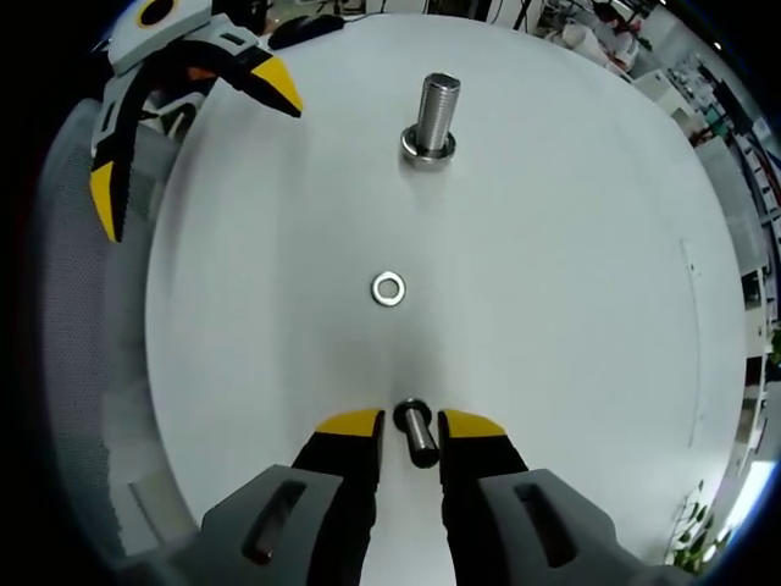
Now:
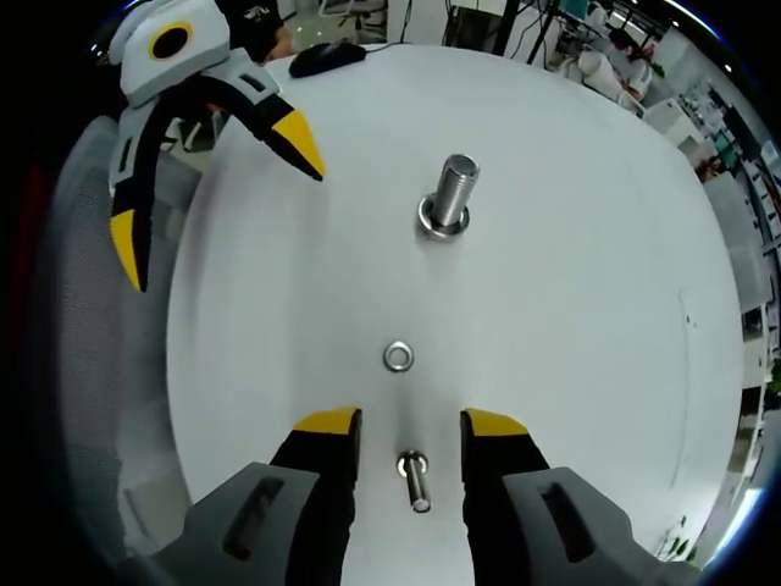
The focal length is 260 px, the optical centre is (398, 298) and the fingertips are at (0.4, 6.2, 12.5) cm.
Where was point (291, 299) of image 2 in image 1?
[270, 242]
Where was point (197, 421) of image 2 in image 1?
[178, 396]
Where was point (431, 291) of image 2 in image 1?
[419, 217]
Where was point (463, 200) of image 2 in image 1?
[446, 120]
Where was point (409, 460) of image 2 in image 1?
[408, 411]
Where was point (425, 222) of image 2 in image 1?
[409, 149]
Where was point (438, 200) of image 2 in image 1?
[422, 124]
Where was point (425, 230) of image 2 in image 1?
[410, 157]
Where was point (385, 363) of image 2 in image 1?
[374, 298]
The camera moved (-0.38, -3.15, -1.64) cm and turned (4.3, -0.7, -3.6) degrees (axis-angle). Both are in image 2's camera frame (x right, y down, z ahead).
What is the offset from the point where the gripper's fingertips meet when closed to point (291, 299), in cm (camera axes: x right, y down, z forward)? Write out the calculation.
Same point in image 1: (270, 242)
Lens distortion: too large to triangulate
Depth: about 16.8 cm
Right of the camera: about -7.4 cm
Down from the camera: about 0.1 cm
From the fingertips = (right, down, depth) - fingertips = (-7.4, 0.1, 16.8) - (0.4, 6.2, 12.5) = (-7.8, -6.1, 4.3) cm
Between the fingers? no
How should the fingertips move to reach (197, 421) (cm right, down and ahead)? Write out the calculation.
Same point in image 1: (178, 396)
Lens distortion: too large to triangulate
Depth: about 14.2 cm
Right of the camera: about -16.1 cm
Down from the camera: about 9.8 cm
From the fingertips = (right, down, depth) - fingertips = (-16.1, 9.8, 14.2) - (0.4, 6.2, 12.5) = (-16.5, 3.6, 1.7) cm
Between the fingers? no
